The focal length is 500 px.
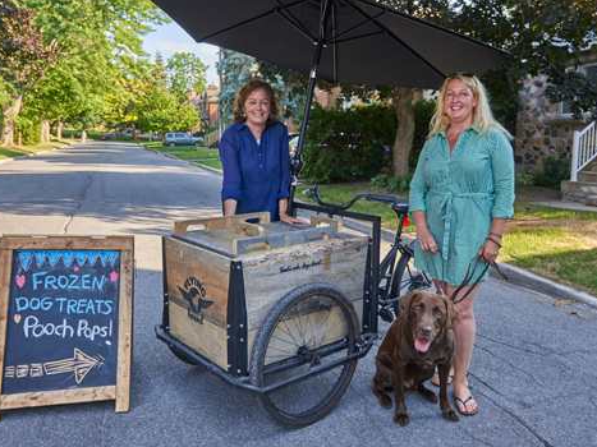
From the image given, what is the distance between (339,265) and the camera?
2939mm

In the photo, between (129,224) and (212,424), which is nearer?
(212,424)

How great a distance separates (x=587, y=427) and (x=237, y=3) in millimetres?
3591

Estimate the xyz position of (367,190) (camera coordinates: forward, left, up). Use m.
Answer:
(13.12, -1.82, 0.86)

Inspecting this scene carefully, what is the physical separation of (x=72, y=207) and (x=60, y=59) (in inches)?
892

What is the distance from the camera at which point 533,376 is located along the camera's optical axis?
3597 mm

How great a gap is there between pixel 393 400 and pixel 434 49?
2.55 metres

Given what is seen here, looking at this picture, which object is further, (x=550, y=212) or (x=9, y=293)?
(x=550, y=212)

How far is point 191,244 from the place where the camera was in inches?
112

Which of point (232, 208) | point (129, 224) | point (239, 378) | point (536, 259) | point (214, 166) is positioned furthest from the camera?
point (214, 166)

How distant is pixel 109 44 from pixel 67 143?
103 feet

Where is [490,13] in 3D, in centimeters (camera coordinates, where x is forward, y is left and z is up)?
(1057, -410, 450)

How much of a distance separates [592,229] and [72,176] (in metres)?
16.1

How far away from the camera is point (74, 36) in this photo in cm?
2914

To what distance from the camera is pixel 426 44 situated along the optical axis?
3.70 m

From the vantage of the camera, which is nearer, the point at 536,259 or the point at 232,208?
the point at 232,208

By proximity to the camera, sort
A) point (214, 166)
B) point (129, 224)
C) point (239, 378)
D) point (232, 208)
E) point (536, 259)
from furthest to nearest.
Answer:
1. point (214, 166)
2. point (129, 224)
3. point (536, 259)
4. point (232, 208)
5. point (239, 378)

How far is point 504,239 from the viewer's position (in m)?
7.71

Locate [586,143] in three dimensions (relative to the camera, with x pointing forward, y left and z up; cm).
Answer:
(1210, -702, 195)

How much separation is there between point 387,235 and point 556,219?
3.29 metres

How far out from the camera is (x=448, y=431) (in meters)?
2.90

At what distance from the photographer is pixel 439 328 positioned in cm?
268

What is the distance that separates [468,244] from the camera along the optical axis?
9.88ft
